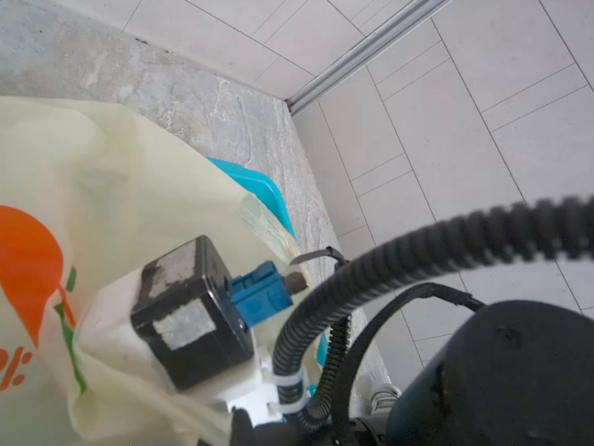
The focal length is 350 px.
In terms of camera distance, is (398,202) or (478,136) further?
(398,202)

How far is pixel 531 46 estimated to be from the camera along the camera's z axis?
0.685 metres

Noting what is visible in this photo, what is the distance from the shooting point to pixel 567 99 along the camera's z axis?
666 millimetres

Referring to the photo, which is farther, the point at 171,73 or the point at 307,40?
the point at 307,40

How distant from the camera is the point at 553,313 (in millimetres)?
124

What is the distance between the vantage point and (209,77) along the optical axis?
57.6cm

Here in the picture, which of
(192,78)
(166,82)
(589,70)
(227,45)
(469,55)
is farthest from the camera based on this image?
(469,55)

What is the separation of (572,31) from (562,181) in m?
0.222

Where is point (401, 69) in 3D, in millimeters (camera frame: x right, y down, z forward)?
(206, -298, 788)

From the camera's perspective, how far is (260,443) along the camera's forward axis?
124mm

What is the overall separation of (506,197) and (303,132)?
43.1 centimetres

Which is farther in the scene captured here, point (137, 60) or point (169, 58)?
point (169, 58)

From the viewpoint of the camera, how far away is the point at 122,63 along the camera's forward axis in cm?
42.0

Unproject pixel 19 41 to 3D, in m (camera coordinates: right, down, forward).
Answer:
(-0.289, -0.178, 0.310)

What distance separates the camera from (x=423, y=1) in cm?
72.6

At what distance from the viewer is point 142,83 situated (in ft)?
1.437

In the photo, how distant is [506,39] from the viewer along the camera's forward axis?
0.701 meters

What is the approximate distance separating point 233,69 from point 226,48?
0.057 metres

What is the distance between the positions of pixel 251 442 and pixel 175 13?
1.834 feet

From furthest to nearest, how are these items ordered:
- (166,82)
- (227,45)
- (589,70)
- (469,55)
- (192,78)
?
(469,55) > (589,70) > (227,45) > (192,78) > (166,82)

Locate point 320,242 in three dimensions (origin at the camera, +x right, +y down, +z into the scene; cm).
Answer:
(3.5, 3.6, 67.8)

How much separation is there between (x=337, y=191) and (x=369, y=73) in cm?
25.4

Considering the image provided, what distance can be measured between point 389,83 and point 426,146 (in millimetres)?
153
